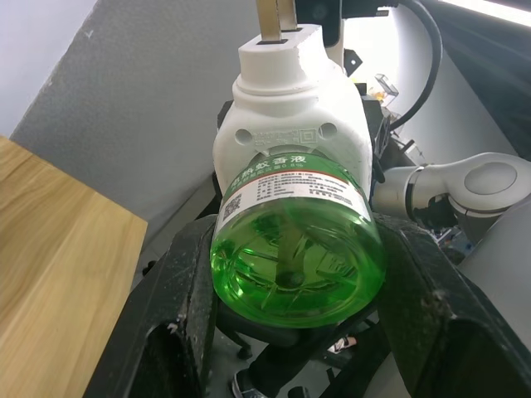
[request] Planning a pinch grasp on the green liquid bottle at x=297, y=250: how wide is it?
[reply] A gripper closing on the green liquid bottle at x=297, y=250 needs an opening of about 3.8 centimetres.
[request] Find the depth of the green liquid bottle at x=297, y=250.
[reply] Measured from the camera, the green liquid bottle at x=297, y=250 is 7.7 centimetres away.
